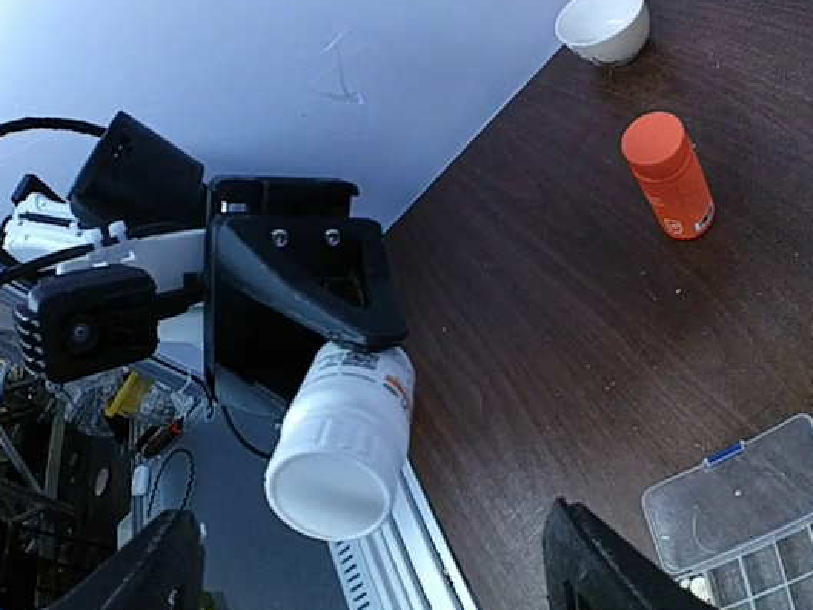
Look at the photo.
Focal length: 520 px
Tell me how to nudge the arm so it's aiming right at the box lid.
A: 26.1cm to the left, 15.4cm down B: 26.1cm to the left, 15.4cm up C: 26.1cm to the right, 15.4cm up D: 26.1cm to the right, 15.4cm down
D
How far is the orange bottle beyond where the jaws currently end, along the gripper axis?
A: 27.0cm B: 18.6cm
A
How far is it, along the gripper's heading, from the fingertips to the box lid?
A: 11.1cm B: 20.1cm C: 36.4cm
A
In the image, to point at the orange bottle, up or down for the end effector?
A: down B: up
B
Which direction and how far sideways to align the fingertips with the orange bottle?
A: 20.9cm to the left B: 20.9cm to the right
B
